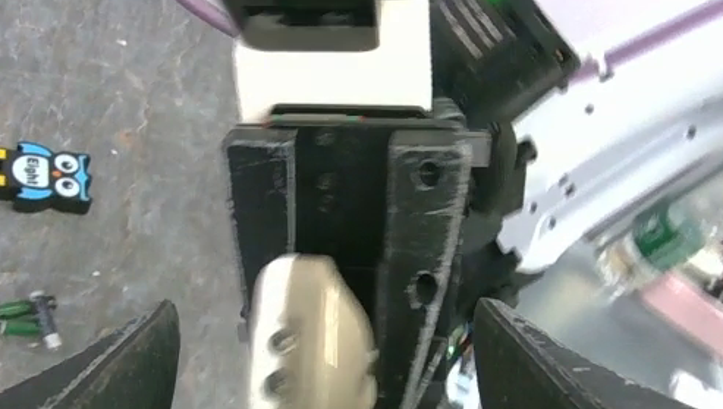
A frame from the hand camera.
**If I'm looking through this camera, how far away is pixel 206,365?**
466 millimetres

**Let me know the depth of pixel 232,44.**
712 millimetres

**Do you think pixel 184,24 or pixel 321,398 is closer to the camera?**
pixel 321,398

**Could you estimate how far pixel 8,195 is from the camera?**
451 millimetres

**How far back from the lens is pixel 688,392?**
761 millimetres

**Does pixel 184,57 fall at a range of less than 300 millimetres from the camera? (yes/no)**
no

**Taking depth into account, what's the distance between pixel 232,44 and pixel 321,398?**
649 millimetres

